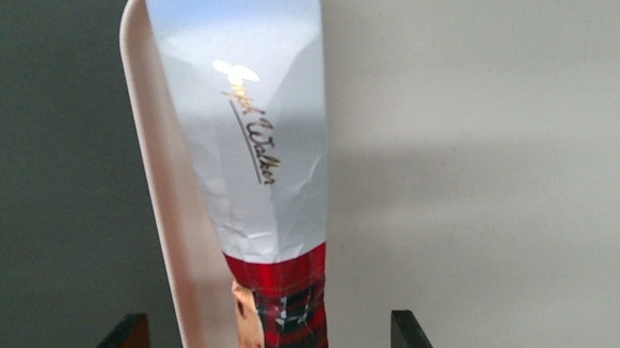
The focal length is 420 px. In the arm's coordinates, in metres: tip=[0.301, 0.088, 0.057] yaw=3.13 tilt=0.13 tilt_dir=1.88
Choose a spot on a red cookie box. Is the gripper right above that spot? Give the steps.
Red cookie box: pixel (243, 143)
Where the gripper would land: (266, 313)
Gap right in the picture: about -0.003 m
Gap up in the picture: about 0.077 m
Picture right, in the arm's axes = (cos(yaw), sin(yaw)) = (cos(3.13), sin(3.13)) = (-1.000, 0.012)
Picture up, in the arm's axes = (-sin(yaw), cos(yaw)) = (-0.012, -1.000)
Move = gap right * picture right + gap up * picture up = -0.003 * (-1.000, 0.012) + 0.077 * (-0.012, -1.000) = (0.002, -0.077) m
New position = tip + move = (0.301, 0.088) + (0.002, -0.077) = (0.303, 0.011) m
Distance to move = sqrt(0.002^2 + (-0.077)^2) = 0.077 m
Lined up (within 0.02 m)? 0.077 >= 0.02, so no
